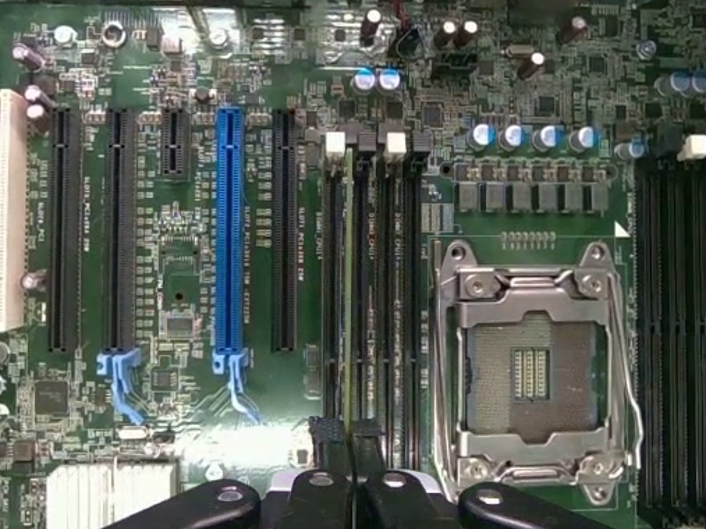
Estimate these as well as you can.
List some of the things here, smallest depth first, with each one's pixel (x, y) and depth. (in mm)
cylindrical capacitor: [29, 59]; 198 mm
cylindrical capacitor: [372, 18]; 200 mm
black PCIe slot: [64, 210]; 202 mm
cylindrical capacitor: [447, 31]; 202 mm
black PCIe slot: [284, 166]; 203 mm
cylindrical capacitor: [535, 61]; 204 mm
black PCIe slot: [120, 178]; 204 mm
cylindrical capacitor: [364, 81]; 205 mm
cylindrical capacitor: [577, 27]; 205 mm
cylindrical capacitor: [545, 138]; 207 mm
cylindrical capacitor: [510, 139]; 207 mm
cylindrical capacitor: [582, 139]; 208 mm

